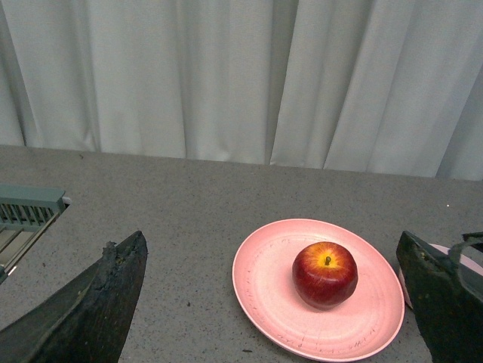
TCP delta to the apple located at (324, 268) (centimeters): right: 9, then down: 20, then forward: 19
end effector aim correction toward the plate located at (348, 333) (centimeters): right: 12, then down: 27
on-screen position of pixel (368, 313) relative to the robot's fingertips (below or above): below
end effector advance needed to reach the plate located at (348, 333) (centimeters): 15
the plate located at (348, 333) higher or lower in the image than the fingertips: lower
